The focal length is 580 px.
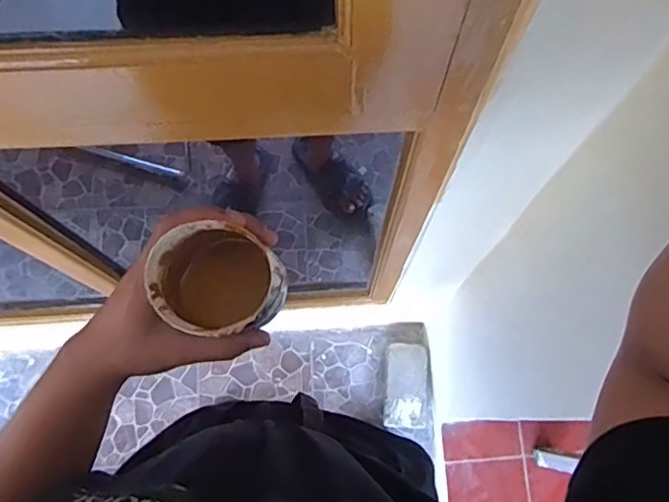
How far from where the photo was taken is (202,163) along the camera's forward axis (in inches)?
66.13

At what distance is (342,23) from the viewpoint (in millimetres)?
387

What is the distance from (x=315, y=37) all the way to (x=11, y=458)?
352mm

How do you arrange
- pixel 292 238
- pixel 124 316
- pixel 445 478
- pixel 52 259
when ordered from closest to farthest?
pixel 124 316 < pixel 52 259 < pixel 445 478 < pixel 292 238

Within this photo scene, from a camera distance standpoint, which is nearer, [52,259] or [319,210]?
[52,259]

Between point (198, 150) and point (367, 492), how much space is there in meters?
1.444

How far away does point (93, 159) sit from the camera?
171.4 centimetres

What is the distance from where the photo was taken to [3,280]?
5.274 feet

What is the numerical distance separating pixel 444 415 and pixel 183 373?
0.684 metres

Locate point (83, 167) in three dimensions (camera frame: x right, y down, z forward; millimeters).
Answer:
(-729, -243, 1720)

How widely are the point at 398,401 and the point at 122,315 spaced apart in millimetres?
1174

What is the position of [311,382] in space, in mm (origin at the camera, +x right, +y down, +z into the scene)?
(-60, 346, 1519)

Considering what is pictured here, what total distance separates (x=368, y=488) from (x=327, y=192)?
1320 mm

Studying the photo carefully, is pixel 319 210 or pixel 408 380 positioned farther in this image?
pixel 319 210

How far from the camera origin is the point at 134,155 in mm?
1679

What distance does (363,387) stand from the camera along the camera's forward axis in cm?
150.1

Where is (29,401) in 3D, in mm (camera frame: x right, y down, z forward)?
(-205, 101, 396)

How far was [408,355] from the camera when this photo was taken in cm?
146.1

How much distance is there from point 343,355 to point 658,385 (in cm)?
126.9

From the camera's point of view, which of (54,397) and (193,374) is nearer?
(54,397)

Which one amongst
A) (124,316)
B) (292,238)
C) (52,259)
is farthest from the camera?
(292,238)

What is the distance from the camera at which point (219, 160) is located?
167.6cm

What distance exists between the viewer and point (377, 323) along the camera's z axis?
5.154 ft
